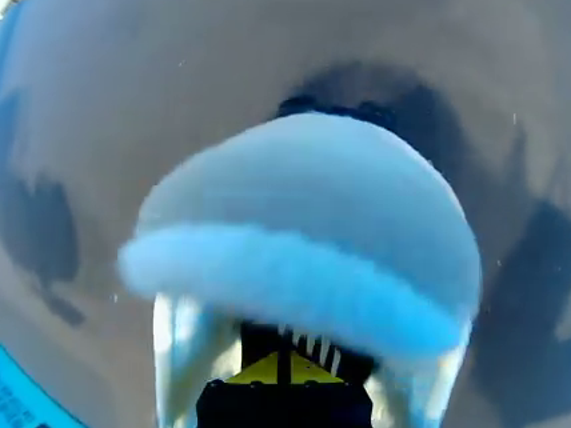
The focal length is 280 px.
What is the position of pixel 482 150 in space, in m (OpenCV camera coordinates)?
(0.102, -0.037, 0.119)

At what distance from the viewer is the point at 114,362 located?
18.4 cm

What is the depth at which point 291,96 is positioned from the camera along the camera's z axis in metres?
0.137

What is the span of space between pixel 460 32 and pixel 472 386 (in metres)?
0.217

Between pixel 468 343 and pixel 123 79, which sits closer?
pixel 468 343

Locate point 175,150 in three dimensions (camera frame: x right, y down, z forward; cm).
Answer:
(-6.4, -3.8, 15.3)

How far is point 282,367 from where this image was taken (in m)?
0.088

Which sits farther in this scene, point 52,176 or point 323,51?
point 52,176

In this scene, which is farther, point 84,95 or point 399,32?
point 84,95

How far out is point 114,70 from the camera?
0.160 m

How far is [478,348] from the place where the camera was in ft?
0.413

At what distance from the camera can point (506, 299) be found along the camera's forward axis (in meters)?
0.121

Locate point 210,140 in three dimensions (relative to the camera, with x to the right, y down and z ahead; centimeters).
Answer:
(-4.1, -4.1, 14.8)

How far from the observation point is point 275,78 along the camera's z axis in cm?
13.8

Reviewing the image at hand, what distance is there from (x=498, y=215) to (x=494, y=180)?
0.019m

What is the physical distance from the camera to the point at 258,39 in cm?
13.8

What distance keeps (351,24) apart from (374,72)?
33mm

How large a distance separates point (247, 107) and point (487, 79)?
0.136m

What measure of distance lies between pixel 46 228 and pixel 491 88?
348mm

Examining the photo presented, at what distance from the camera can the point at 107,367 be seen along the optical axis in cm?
18.8

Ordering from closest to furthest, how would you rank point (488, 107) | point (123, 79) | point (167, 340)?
point (167, 340) → point (488, 107) → point (123, 79)

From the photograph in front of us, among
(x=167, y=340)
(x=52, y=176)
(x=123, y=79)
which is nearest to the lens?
(x=167, y=340)

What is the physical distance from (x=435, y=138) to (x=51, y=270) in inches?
12.32
